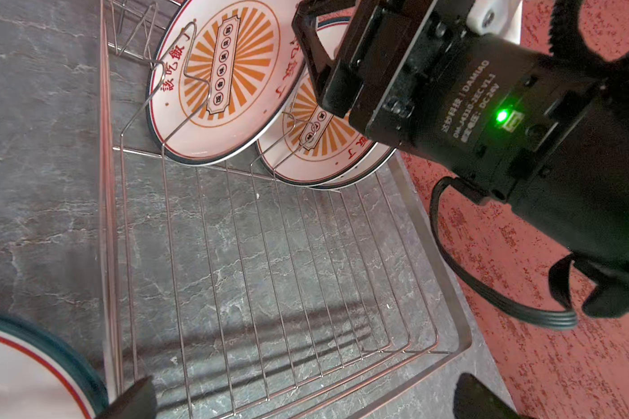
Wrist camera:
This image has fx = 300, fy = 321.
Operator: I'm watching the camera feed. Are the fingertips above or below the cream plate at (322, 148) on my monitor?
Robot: below
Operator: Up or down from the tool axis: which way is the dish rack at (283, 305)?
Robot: down
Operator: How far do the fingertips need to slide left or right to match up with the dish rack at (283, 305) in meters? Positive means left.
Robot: 0.019
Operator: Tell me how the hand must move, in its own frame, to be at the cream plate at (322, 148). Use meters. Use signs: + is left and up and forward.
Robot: (-0.022, 0.007, 0.261)
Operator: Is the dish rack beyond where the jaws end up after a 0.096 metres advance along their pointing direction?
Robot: yes
